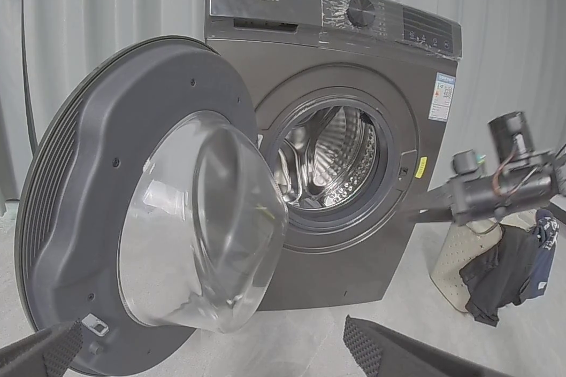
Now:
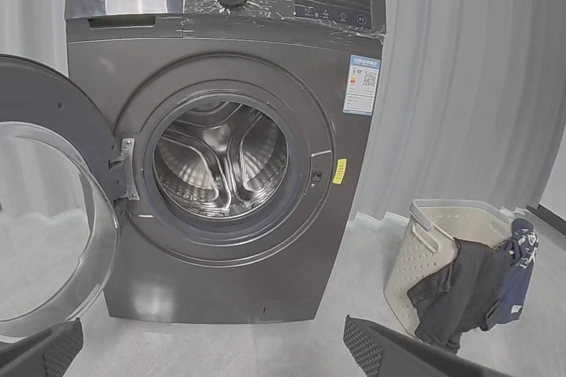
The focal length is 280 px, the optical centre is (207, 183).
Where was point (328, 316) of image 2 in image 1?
[391, 298]
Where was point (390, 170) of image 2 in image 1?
hidden
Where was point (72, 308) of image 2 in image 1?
[234, 296]
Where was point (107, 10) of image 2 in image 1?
[253, 13]
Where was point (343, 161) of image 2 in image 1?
[424, 159]
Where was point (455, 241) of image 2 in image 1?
[499, 225]
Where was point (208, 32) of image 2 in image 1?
[339, 45]
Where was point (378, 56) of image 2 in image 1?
[454, 74]
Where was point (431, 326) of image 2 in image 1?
[482, 299]
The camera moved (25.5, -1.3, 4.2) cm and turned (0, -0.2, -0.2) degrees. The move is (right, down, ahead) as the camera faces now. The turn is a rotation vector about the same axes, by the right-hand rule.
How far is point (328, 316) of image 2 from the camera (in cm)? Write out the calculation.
Match in image 1: (391, 298)
Lens distortion: too large to triangulate
Depth ≈ 76.1 cm
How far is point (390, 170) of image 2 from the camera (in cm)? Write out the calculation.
Match in image 1: hidden, so can't triangulate
Depth ≈ 116.0 cm
